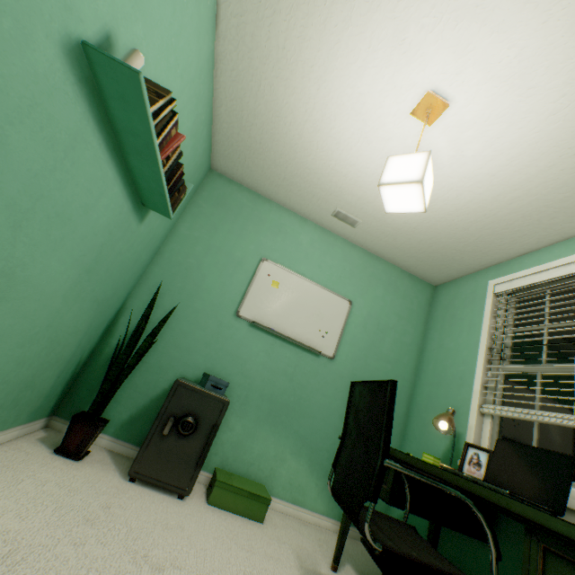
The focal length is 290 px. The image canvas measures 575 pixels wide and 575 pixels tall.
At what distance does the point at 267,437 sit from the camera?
2.37m

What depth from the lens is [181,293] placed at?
2.49 m

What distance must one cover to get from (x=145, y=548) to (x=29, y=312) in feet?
3.75

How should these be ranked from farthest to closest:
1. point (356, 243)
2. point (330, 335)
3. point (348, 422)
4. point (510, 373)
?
1. point (356, 243)
2. point (330, 335)
3. point (510, 373)
4. point (348, 422)

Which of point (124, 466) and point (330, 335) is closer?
point (124, 466)

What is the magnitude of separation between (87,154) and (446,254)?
2.78m

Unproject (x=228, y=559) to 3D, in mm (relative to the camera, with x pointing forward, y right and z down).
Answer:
(1388, -284, 1312)

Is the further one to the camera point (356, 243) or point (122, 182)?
point (356, 243)

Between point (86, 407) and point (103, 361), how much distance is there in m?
0.33

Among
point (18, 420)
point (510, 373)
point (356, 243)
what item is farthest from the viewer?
point (356, 243)

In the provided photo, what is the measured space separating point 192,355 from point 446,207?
2.34 m

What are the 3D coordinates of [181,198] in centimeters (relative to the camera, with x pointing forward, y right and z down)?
(190, -70, -59)

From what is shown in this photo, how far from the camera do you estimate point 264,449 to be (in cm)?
234

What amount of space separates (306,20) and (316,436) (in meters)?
2.85

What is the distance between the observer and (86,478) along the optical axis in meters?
1.57

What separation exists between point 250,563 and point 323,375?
143cm

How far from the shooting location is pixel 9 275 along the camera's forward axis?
108 centimetres

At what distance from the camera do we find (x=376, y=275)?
10.1 ft

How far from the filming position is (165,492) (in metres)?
1.78

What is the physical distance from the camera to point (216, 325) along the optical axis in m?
2.50

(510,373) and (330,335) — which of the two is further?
(330,335)

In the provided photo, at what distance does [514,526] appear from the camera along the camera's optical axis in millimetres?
1604

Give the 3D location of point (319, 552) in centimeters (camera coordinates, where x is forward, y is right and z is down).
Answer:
(184, 20, 170)
